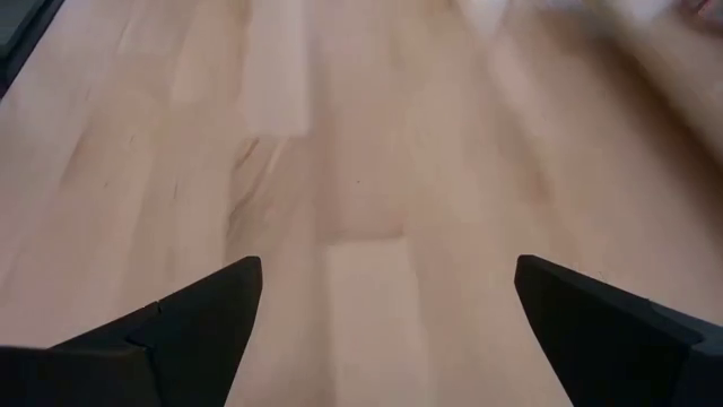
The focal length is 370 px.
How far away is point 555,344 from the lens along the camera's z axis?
8.9 centimetres

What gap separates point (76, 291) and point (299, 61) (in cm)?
19.9

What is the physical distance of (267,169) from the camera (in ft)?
0.695

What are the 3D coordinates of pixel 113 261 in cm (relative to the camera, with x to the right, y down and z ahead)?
(-11.8, 2.7, 17.4)

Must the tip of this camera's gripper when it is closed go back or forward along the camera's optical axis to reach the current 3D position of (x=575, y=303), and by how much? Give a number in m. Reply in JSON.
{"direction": "back", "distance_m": 0.028}

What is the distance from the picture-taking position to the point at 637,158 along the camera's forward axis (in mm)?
236

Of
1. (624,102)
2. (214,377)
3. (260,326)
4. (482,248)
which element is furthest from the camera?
(624,102)

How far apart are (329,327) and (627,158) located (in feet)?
0.716

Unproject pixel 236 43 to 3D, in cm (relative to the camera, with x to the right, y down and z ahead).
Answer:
(-9.4, -12.4, 27.8)

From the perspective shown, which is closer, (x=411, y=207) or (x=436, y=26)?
(x=411, y=207)

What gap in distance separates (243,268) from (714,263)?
24.3 cm

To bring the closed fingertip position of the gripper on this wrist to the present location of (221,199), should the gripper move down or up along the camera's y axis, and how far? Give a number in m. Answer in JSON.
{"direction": "up", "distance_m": 0.022}

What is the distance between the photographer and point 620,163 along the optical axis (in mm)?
233

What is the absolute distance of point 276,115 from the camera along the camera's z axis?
237 mm

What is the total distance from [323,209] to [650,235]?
0.601 ft

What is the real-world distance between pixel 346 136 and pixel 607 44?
254 mm

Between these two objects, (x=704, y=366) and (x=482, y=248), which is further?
(x=482, y=248)

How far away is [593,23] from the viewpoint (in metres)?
0.330

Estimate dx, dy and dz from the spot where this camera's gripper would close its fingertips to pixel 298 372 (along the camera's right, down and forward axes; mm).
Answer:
(-36, 51, 43)

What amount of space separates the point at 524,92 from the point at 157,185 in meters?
0.253

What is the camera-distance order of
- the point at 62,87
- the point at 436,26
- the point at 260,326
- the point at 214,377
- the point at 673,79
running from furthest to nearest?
the point at 436,26
the point at 62,87
the point at 673,79
the point at 260,326
the point at 214,377

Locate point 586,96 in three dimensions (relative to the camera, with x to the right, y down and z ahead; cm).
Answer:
(16.9, -8.1, 26.9)

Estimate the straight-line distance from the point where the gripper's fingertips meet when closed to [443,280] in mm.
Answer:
79

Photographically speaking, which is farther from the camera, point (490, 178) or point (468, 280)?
point (490, 178)

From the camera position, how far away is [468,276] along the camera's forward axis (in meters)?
0.182

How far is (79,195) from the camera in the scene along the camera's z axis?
194 mm

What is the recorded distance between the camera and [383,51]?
0.933 ft
